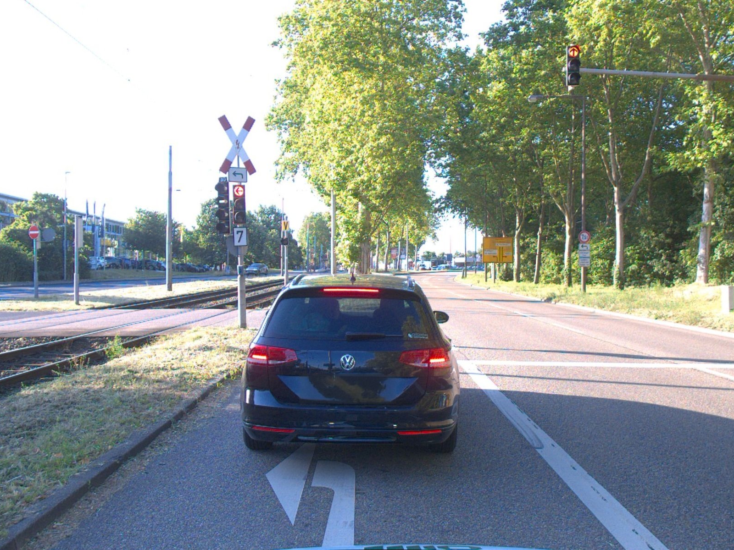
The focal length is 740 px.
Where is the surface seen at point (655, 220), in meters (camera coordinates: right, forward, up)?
(20.37, 51.80, 3.67)

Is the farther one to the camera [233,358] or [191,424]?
[233,358]

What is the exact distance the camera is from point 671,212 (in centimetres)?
5086

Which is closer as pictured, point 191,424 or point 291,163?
point 191,424

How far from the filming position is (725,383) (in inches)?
405

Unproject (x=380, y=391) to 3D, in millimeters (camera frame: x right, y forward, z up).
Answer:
(101, 5425, -812)

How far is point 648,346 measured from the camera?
15.1m

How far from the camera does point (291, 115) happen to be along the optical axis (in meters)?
58.4

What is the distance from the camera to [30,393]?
27.8 feet

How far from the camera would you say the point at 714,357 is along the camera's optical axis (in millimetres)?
13375

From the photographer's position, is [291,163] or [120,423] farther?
[291,163]

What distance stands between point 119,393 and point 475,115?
150 feet

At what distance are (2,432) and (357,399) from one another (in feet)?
10.5

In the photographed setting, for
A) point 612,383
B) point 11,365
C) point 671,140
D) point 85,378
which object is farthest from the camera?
point 671,140

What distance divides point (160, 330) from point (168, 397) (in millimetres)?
9904

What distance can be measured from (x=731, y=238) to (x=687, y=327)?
1833 centimetres

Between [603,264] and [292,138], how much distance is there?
27561 mm

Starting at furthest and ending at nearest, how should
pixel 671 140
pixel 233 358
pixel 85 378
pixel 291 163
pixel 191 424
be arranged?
1. pixel 291 163
2. pixel 671 140
3. pixel 233 358
4. pixel 85 378
5. pixel 191 424

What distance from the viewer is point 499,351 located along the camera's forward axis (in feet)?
45.2

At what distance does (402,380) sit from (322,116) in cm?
3934

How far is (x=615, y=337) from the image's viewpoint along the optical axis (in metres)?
17.3

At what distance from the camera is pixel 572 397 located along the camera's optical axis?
29.4 feet

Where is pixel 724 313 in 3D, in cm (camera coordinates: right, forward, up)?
(1061, 2175, -108)
